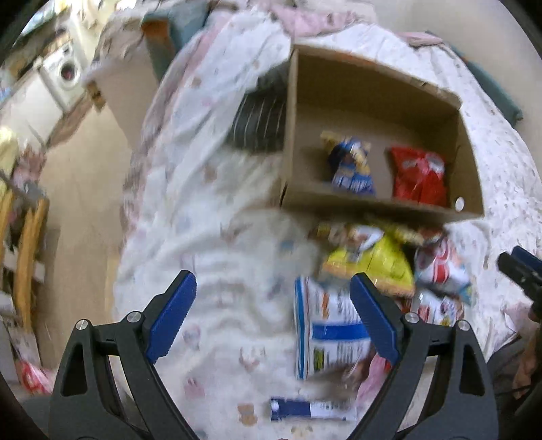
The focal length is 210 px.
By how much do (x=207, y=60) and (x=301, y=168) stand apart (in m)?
0.291

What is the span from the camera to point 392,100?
244mm

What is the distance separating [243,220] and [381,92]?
266 mm

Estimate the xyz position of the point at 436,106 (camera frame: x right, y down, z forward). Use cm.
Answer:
(26.0, -17.6, 21.8)

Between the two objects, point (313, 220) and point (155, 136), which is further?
point (155, 136)

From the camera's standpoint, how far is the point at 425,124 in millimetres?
271

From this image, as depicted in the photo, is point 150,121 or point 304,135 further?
point 150,121

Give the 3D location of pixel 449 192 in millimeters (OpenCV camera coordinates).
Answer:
(294, -41, 253)

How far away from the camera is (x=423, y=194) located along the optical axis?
25.2cm

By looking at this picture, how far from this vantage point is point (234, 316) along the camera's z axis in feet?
0.654

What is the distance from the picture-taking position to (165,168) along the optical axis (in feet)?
0.903

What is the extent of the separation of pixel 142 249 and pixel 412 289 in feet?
1.021

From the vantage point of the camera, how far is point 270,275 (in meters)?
0.213

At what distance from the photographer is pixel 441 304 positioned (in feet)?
0.524

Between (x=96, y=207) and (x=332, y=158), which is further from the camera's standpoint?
(x=96, y=207)

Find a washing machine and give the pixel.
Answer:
(68, 73)

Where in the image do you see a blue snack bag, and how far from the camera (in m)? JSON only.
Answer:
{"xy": [352, 166], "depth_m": 0.236}

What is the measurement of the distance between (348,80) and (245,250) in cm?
26.0

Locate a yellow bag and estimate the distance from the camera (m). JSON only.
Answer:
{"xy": [373, 264], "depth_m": 0.167}

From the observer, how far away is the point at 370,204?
186mm

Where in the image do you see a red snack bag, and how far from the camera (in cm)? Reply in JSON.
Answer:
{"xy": [418, 176], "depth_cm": 25.1}

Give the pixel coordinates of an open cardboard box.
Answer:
[291, 142]
